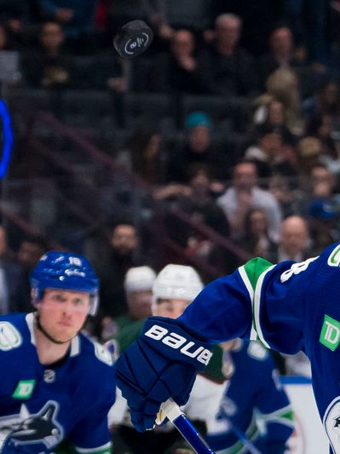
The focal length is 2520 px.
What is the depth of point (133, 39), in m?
6.99
